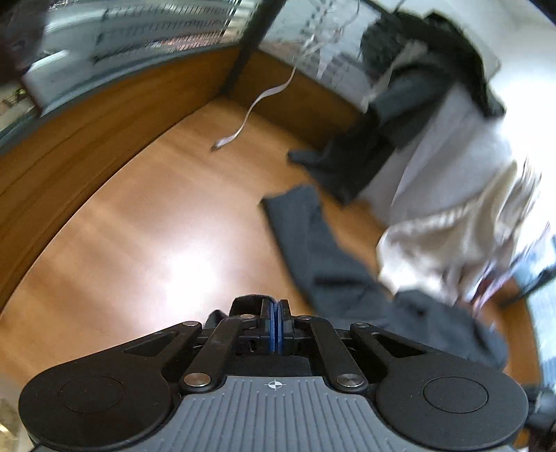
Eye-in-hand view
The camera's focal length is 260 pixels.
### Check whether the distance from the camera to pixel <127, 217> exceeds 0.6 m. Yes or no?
no

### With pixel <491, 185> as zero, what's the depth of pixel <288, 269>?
-0.051 m

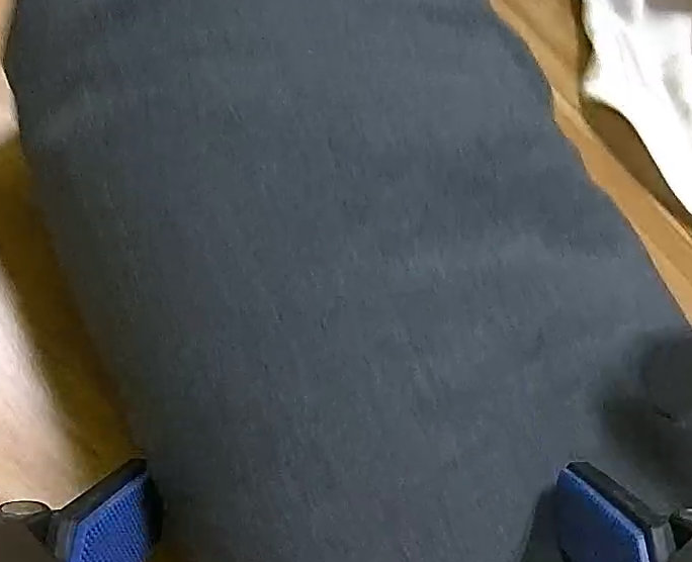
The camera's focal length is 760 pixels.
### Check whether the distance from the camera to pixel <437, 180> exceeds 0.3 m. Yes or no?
no

